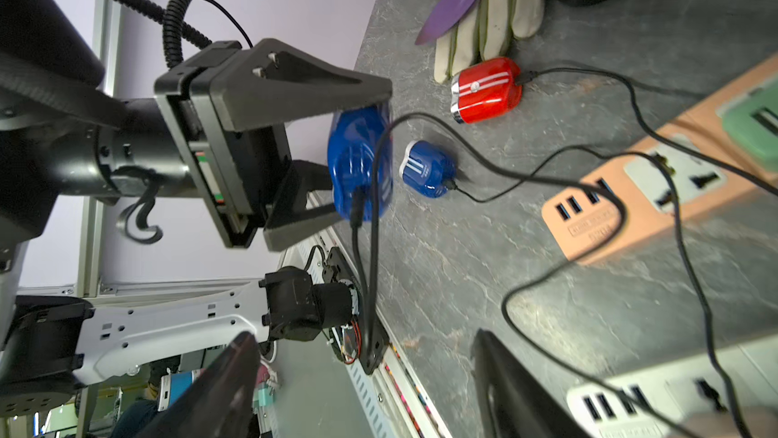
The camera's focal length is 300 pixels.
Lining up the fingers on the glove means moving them 13.6cm to the right and 8.1cm up.
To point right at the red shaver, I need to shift 11.9cm to the right and 2.0cm up.
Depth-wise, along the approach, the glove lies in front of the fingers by 30.5cm.
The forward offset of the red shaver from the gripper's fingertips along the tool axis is 24.0cm.
